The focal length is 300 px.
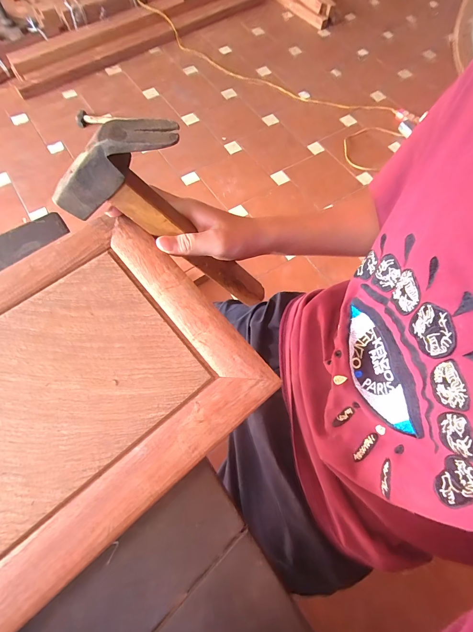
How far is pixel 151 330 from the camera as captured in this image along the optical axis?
256 mm

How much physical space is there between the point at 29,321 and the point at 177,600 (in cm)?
23.9

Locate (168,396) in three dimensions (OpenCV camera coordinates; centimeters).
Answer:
(-5.3, 6.3, 23.6)

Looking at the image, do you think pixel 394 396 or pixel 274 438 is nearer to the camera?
pixel 394 396

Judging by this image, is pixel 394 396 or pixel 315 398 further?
pixel 315 398

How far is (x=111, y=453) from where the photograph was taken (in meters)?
0.219

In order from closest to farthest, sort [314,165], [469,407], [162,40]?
[469,407] → [314,165] → [162,40]

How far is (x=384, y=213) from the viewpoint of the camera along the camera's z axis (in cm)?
34.8

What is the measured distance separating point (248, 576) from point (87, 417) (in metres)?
0.163

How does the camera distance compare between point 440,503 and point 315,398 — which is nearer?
point 440,503

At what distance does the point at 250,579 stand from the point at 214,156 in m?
1.488

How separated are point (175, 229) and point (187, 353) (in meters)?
0.122

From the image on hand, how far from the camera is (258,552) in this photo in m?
0.221

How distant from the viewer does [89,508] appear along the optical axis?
203 millimetres

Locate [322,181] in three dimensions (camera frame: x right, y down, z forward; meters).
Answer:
(0.433, -0.679, 1.518)

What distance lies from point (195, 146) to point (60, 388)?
1.395m

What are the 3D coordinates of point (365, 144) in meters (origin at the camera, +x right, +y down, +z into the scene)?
(0.652, -0.871, 1.529)

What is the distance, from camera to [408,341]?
9.96 inches

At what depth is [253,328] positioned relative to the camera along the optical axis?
463 millimetres

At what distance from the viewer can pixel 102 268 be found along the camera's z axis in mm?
278

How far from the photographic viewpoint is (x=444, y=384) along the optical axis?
0.216 m

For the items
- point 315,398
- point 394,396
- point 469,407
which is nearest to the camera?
point 469,407

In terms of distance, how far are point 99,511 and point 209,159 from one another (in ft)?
4.705
